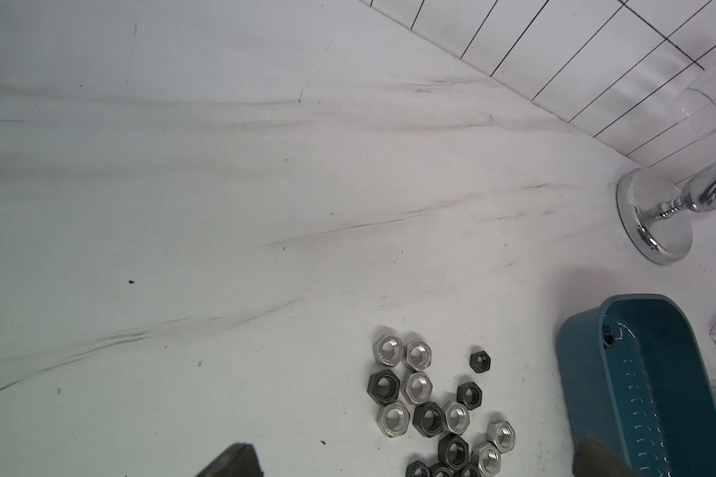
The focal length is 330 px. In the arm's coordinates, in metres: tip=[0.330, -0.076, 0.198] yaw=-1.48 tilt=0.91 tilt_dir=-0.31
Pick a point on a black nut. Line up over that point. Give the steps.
Black nut: pixel (467, 393)
Spot straight below the gripper: (295, 416)
Gap right in the image ≈ 0.153 m
Gap up in the image ≈ 0.015 m
Image right, in the arm's axes = (cos(yaw), sin(yaw)) = (cos(-1.48), sin(-1.48)) = (0.091, -0.996)
Image up, in the arm's axes = (-sin(yaw), cos(yaw)) = (0.996, 0.091)
Move = gap right × image right + gap up × image up = 0.153 × (0.091, -0.996) + 0.015 × (0.996, 0.091) = (0.029, -0.151) m
Target = tip + move = (0.330, -0.076) + (0.029, -0.151) = (0.359, -0.227) m
Distance to move = √(0.029² + (-0.151)²) = 0.154 m
Lined up before moving (within 0.02 m)? 0.154 ≥ 0.02, so no
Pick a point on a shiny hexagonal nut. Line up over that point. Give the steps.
Shiny hexagonal nut: pixel (500, 434)
Spot straight below the gripper: (295, 416)
Gap right in the image ≈ 0.187 m
Gap up in the image ≈ -0.019 m
Image right, in the arm's axes = (cos(yaw), sin(yaw)) = (cos(-1.48), sin(-1.48)) = (0.091, -0.996)
Image up, in the arm's axes = (-sin(yaw), cos(yaw)) = (0.996, 0.091)
Move = gap right × image right + gap up × image up = 0.187 × (0.091, -0.996) + (-0.019) × (0.996, 0.091) = (-0.002, -0.188) m
Target = tip + move = (0.330, -0.076) + (-0.002, -0.188) = (0.328, -0.264) m
Distance to move = √((-0.002)² + (-0.188)²) = 0.188 m
Lined up before moving (within 0.02 m)? 0.188 ≥ 0.02, so no
